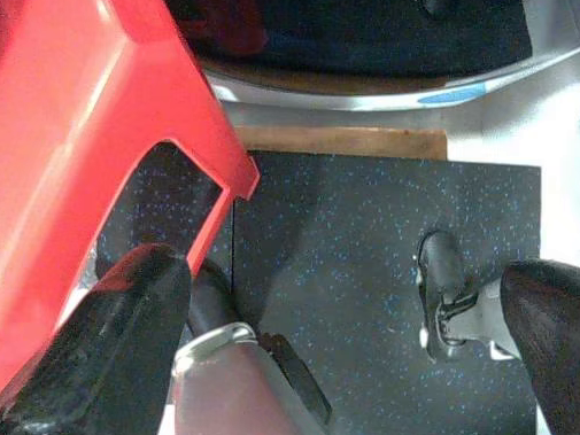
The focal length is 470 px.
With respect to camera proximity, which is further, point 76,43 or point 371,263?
point 371,263

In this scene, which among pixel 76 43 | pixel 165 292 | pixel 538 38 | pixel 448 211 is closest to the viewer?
pixel 165 292

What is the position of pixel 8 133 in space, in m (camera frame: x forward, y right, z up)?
(0.197, -0.117, 0.035)

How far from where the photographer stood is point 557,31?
20.80 inches

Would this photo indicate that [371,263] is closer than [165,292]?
No

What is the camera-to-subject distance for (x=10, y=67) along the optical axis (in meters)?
0.199

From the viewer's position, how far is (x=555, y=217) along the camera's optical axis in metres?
0.708

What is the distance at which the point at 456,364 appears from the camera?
69.8 centimetres

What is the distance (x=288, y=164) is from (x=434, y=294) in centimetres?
28.2

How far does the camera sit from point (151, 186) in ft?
2.114

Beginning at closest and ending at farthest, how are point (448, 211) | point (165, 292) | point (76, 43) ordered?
point (165, 292) < point (76, 43) < point (448, 211)

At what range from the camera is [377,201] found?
681 millimetres

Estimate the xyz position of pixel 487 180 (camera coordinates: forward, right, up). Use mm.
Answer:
(706, 303, 57)

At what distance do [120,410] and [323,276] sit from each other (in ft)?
2.011

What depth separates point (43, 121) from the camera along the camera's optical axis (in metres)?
0.198

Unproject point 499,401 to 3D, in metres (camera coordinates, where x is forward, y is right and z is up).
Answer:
(0.710, 0.327, -0.288)

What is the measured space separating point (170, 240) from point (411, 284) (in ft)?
1.166

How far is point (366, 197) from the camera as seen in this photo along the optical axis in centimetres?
67.9

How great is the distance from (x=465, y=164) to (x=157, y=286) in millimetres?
692

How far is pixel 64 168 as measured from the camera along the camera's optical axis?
0.201 meters

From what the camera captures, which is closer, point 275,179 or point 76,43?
point 76,43

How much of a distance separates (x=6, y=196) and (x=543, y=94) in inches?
30.49

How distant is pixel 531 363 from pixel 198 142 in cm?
29.5
